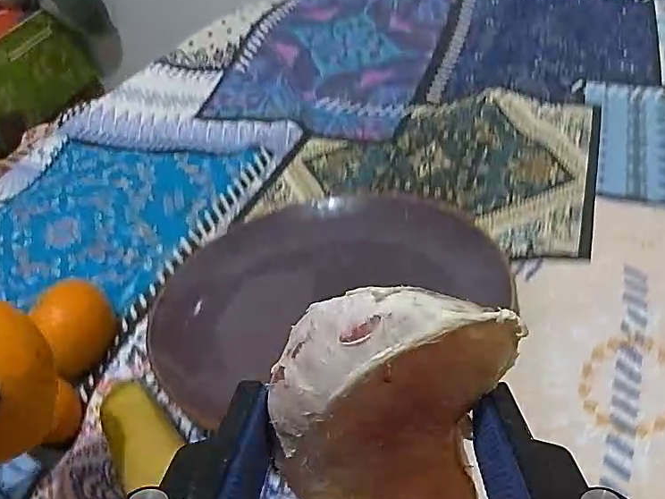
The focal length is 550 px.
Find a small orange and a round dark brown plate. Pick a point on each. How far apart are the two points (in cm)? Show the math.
Small orange: at (73, 311), depth ≈ 28.4 cm
Round dark brown plate: at (223, 315), depth ≈ 30.2 cm
Gap in the image plane ≈ 8.7 cm
Depth gap = 30.2 − 28.4 = 1.8 cm
Total distance = √(gap in the image plane² + depth gap²) = √(8.7² + 1.8²) = 8.9 cm
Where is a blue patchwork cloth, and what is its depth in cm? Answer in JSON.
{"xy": [341, 61], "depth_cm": 51.8}
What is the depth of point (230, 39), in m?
0.543
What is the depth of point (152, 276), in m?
0.338
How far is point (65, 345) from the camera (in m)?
0.277
